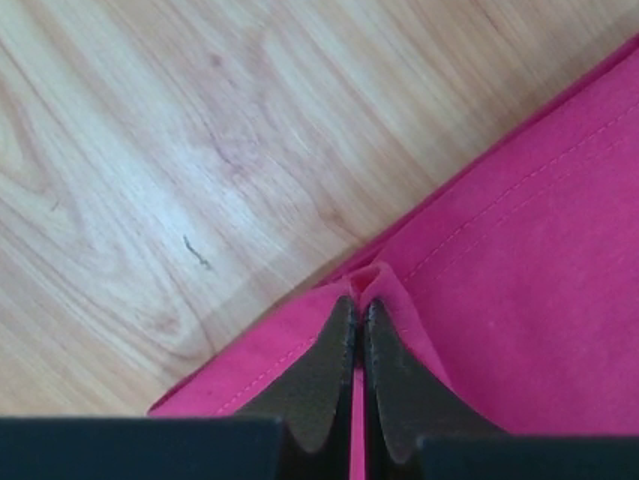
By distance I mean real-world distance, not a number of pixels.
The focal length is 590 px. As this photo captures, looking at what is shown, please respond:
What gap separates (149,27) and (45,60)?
0.111 feet

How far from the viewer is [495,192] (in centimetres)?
17.7

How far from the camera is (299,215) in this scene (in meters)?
0.188

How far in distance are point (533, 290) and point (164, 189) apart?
0.122 meters

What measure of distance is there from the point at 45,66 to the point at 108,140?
2.8cm

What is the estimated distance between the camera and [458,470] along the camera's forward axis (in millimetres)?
31

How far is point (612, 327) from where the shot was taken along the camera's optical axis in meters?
0.184

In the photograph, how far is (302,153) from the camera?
0.184 m

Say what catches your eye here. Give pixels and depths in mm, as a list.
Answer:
- stitched hem (549, 168): 174 mm

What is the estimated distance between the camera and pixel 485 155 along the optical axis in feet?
0.581

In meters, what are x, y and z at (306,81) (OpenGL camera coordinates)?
(-0.004, 0.048, -0.179)

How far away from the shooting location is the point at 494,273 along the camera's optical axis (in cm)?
18.2

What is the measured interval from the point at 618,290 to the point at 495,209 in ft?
0.161

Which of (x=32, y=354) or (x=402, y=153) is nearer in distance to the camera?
(x=402, y=153)

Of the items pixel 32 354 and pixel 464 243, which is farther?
pixel 32 354

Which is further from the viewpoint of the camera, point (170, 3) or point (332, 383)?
point (170, 3)

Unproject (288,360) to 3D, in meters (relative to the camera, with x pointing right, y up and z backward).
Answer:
(-0.010, -0.039, -0.193)

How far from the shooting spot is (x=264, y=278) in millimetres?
194
